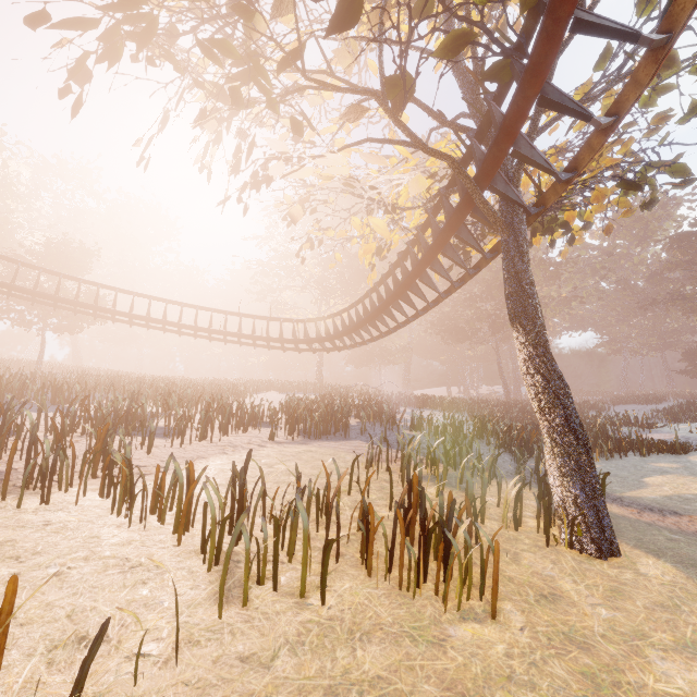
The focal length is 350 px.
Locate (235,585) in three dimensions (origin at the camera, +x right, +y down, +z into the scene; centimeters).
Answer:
(-132, 277, 407)

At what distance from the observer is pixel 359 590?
4188 millimetres

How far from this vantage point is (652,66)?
4617 millimetres

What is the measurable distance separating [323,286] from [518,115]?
31829 millimetres

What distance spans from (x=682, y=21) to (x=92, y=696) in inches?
355

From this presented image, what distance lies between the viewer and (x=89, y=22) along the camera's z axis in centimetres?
531

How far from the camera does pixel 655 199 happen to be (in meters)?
10.4

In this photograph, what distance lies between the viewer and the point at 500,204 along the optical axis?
291 inches

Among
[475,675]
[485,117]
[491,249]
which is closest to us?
[475,675]

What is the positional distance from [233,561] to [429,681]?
8.82 ft

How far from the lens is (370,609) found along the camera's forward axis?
12.7ft

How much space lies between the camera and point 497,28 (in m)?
6.23

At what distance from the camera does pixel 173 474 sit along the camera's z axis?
18.2ft

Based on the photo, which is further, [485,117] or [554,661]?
[485,117]

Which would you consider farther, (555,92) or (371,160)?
(371,160)

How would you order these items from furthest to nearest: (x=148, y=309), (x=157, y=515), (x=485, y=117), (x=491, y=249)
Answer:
(x=148, y=309) > (x=491, y=249) > (x=485, y=117) > (x=157, y=515)

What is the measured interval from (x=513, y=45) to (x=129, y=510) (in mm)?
9915

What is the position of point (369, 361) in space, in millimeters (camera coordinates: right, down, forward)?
(3087, 1820, 50656)

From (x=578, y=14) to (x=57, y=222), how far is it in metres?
63.2

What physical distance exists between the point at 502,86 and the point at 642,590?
27.9 feet

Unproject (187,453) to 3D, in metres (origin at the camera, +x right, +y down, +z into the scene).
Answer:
(-4.23, 2.77, 9.17)

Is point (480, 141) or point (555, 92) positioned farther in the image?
point (480, 141)

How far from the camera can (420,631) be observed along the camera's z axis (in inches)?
142
